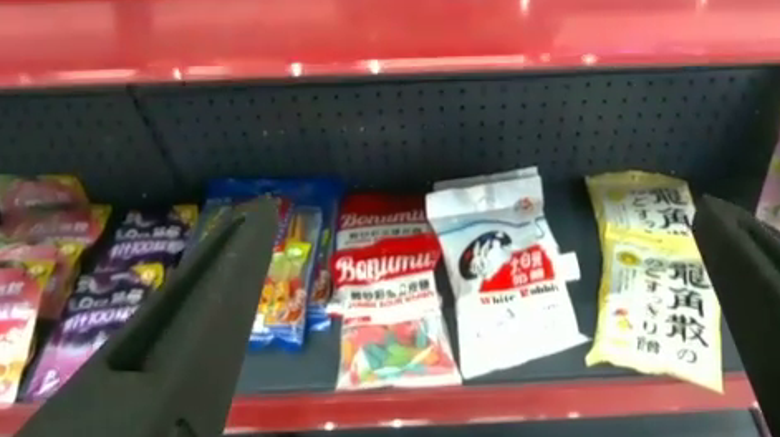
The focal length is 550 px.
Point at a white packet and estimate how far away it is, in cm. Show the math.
Pixel: (507, 267)
Endpoints: (487, 183), (526, 361)
Apparent size = √((526 − 487)² + (361 − 183)²) = 182 px
Real size ≈ 21.0 cm
Depth = focal length × real size / apparent size = 550 × 21.0 / 182 = 63.5 cm
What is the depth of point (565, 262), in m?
0.628
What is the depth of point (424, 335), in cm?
57.1
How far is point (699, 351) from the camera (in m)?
0.554
